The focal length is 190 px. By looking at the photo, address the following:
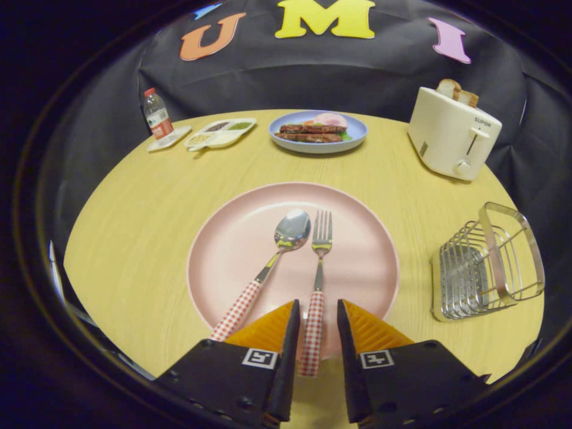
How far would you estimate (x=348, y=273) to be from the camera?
0.534 feet

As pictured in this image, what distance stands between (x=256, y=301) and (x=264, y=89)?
28.50 inches

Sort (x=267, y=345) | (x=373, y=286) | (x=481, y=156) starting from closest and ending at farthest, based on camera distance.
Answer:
(x=267, y=345) → (x=373, y=286) → (x=481, y=156)

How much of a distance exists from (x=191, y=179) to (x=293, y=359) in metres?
0.335

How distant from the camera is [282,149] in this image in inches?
13.66

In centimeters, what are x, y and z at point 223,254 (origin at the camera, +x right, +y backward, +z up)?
(-6.8, -19.1, -4.6)

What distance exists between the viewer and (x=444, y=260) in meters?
0.136

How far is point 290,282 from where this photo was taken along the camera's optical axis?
166 mm

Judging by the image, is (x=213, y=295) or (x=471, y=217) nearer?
(x=213, y=295)

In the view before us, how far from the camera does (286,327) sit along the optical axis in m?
0.100

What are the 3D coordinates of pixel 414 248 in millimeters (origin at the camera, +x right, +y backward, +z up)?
(141, -175, -44)

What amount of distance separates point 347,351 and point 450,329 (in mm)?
144

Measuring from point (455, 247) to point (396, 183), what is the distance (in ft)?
0.520

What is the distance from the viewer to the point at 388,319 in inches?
5.10

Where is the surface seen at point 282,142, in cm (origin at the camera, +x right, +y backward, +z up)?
(-1.1, -30.9, 14.1)

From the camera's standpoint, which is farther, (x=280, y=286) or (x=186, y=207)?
(x=186, y=207)

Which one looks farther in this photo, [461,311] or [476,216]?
[476,216]

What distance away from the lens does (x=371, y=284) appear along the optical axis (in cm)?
14.9

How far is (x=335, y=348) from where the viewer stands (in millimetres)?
110

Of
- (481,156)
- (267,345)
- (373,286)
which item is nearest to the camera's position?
(267,345)

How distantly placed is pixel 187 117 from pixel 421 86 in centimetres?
95.2

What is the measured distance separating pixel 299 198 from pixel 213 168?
19.5cm

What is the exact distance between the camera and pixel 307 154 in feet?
1.070
